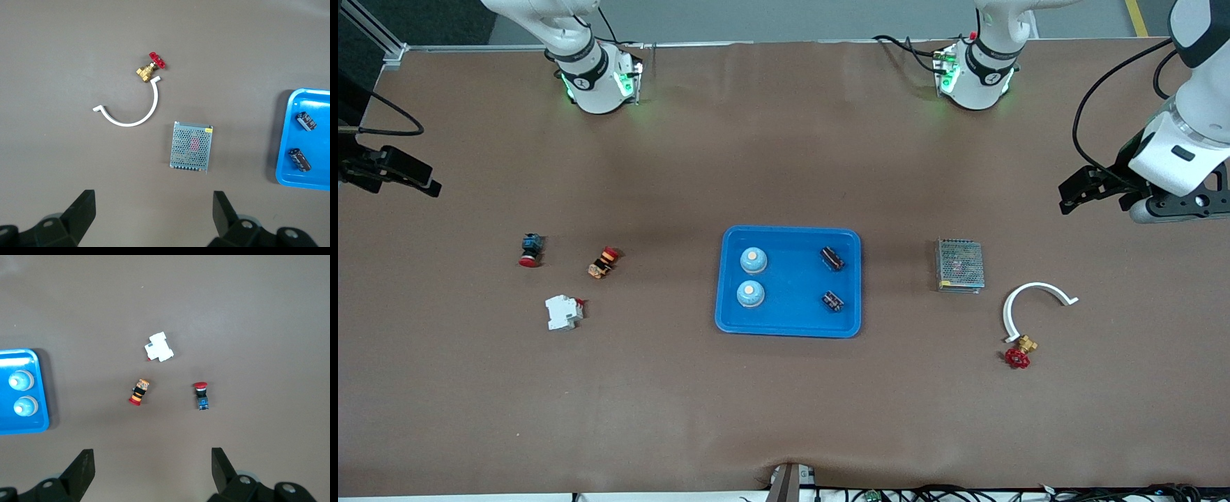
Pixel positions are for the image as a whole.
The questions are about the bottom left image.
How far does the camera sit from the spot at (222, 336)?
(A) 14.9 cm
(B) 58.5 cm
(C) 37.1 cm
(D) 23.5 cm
(B) 58.5 cm
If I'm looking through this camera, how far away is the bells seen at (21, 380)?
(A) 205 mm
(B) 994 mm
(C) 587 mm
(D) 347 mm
(C) 587 mm
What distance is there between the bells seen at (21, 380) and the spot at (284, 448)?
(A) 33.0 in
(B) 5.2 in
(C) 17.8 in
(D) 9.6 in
(A) 33.0 in
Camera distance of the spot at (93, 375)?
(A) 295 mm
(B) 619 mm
(B) 619 mm
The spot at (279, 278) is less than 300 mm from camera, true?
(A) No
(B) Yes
(A) No
